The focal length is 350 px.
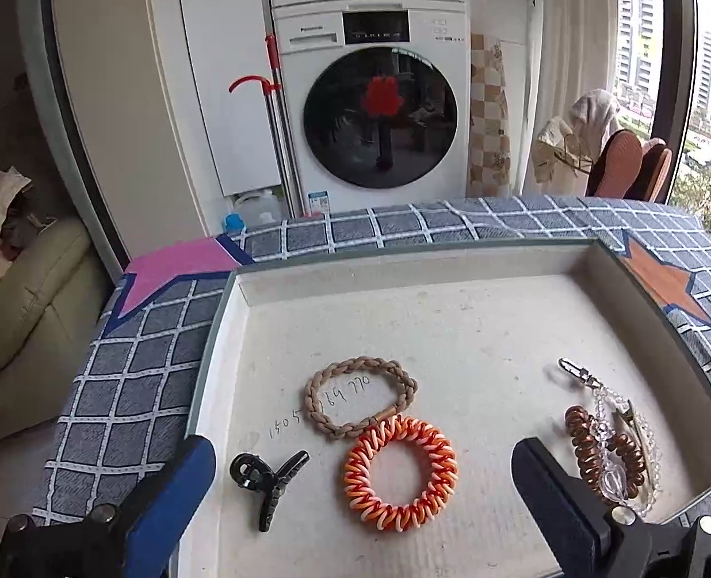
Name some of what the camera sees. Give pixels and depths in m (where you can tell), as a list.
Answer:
- washing machine [380,115]: 1.034 m
- orange coiled hair tie [399,473]
- shallow white tray [415,265]: 0.250 m

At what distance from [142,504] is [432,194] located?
1.288 meters

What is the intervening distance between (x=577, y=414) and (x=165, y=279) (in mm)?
350

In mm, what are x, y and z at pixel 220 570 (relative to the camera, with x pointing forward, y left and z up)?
(117, 65, -127)

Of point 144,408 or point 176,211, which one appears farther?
point 176,211

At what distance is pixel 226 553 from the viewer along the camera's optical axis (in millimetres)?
124

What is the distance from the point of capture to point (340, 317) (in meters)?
0.241

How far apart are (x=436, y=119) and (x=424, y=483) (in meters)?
1.155

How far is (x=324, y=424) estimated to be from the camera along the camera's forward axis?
0.172 metres

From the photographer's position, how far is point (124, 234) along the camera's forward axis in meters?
0.833

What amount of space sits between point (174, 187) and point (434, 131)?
2.677 feet

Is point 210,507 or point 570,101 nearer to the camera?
point 210,507

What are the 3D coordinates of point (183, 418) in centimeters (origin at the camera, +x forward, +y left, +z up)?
(18.8, 10.6, -7.6)

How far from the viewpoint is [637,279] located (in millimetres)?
200

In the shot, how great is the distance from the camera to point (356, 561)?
0.394 ft

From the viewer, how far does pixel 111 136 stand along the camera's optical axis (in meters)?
0.665

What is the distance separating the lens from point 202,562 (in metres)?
0.110
